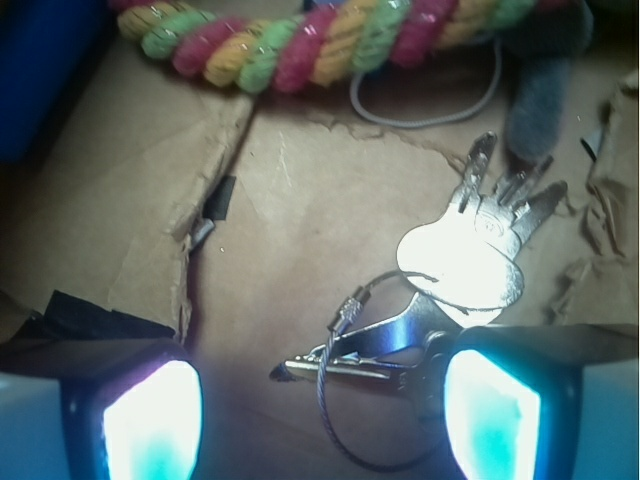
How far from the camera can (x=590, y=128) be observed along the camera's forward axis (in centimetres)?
8.9

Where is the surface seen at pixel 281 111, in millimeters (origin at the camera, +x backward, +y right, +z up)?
(-99, -7, 40)

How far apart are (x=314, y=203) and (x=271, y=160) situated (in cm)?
1.8

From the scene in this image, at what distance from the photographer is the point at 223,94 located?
0.098 m

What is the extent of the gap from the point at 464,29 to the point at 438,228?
4.9cm

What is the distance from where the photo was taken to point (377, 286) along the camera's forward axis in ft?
0.309

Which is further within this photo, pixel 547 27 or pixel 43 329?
pixel 43 329

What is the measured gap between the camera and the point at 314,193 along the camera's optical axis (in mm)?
98

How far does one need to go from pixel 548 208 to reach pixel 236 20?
0.328 feet

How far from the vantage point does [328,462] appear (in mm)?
90

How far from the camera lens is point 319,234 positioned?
0.097 metres

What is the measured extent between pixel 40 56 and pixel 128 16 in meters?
0.031

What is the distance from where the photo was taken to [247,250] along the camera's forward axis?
9.8 cm

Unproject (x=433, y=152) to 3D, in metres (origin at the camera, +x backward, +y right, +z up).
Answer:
(-0.095, 0.038, 0.027)

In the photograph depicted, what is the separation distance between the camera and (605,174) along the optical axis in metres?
0.085

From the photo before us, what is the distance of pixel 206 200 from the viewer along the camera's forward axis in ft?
0.324

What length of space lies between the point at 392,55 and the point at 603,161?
0.068 m

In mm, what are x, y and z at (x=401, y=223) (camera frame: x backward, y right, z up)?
(-95, 28, 6)

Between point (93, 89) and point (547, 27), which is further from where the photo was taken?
point (93, 89)

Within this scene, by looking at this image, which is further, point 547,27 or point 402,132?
point 402,132
